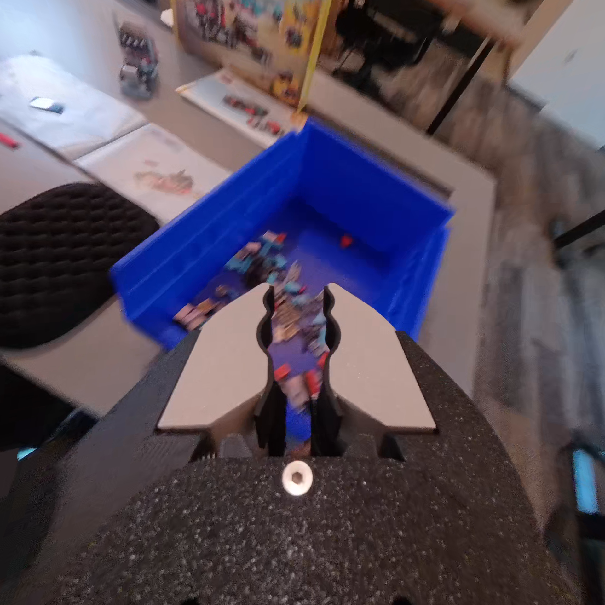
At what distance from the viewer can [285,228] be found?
0.358 metres

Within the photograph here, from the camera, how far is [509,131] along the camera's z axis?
8.853 ft

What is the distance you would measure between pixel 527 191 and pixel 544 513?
93.66 inches

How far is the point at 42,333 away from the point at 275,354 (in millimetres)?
204

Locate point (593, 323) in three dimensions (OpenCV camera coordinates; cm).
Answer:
(187.3, 13.5, 163.6)

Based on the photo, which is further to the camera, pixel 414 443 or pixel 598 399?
pixel 598 399

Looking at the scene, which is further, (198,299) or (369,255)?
(369,255)

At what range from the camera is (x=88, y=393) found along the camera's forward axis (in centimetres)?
21.7

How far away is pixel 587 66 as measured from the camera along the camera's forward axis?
112.98 inches

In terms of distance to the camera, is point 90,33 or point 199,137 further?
point 90,33

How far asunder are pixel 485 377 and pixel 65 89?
1.637 metres

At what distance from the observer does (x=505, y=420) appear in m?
1.154

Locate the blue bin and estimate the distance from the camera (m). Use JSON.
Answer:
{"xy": [360, 183], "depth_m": 0.331}

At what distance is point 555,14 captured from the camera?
281.9 cm

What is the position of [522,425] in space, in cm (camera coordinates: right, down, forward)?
(101.0, 56.4, 116.7)

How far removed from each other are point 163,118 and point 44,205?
23.0cm

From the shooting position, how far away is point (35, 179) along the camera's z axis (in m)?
0.288

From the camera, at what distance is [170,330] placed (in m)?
0.210
